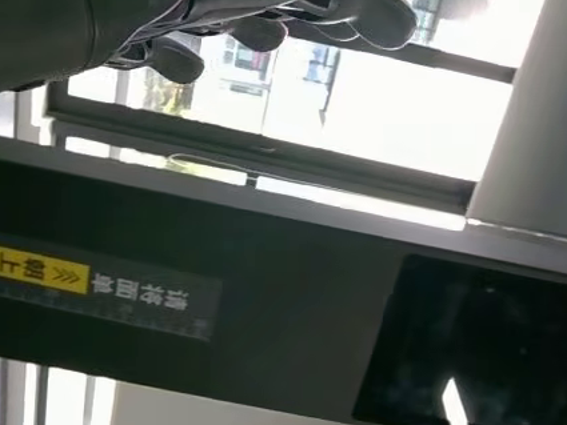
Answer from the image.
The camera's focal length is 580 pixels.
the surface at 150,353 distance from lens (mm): 353
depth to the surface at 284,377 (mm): 357
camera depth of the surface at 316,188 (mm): 2262
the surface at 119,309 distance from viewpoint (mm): 341
